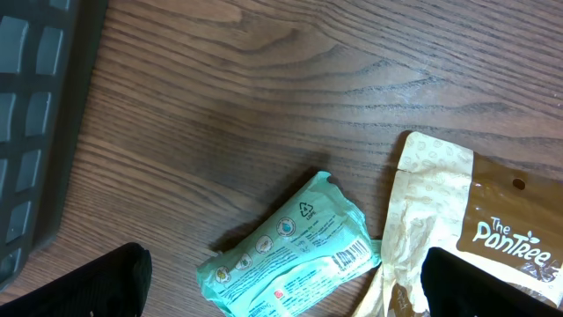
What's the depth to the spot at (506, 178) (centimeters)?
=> 18.4
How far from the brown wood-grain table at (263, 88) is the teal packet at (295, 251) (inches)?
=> 4.5
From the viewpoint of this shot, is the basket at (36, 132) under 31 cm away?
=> Yes
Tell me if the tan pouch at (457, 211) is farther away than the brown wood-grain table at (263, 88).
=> No
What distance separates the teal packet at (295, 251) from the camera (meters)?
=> 0.195
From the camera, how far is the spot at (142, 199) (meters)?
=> 0.229
